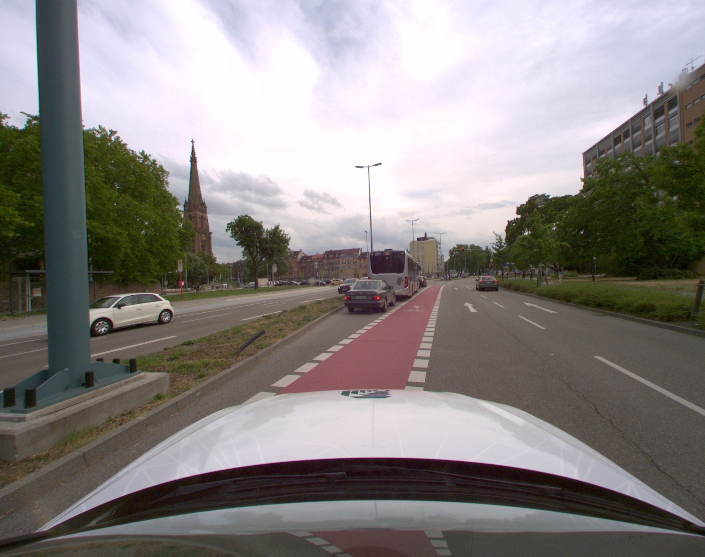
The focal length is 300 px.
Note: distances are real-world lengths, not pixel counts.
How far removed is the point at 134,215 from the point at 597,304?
3732 centimetres

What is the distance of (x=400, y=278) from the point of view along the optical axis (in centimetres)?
1841

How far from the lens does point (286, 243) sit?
46.2m

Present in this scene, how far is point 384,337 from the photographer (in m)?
7.52

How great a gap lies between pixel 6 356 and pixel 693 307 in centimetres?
1825

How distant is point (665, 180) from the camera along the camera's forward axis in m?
7.53

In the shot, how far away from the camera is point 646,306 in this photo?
9.24m

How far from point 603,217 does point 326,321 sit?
29.2m

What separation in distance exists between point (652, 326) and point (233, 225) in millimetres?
44836

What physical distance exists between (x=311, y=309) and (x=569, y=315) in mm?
10364

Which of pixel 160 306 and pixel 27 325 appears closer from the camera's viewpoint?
pixel 160 306

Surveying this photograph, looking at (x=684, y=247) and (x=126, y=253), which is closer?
(x=684, y=247)

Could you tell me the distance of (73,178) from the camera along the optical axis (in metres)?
3.34

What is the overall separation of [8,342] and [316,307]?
11244 millimetres

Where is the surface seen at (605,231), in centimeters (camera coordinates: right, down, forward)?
(2525, -458, 2910)

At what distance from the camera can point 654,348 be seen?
18.8ft

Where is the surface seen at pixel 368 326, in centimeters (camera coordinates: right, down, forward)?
(49, 147, 934)

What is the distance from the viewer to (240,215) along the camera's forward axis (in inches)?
1695

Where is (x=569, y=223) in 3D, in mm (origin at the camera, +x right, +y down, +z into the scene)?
(22574, -5646, 30387)

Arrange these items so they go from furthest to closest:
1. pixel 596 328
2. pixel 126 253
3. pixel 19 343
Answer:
pixel 126 253
pixel 19 343
pixel 596 328

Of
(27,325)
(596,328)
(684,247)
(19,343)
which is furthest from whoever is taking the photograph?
(684,247)

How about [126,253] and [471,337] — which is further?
[126,253]

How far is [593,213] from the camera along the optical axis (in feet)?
94.6
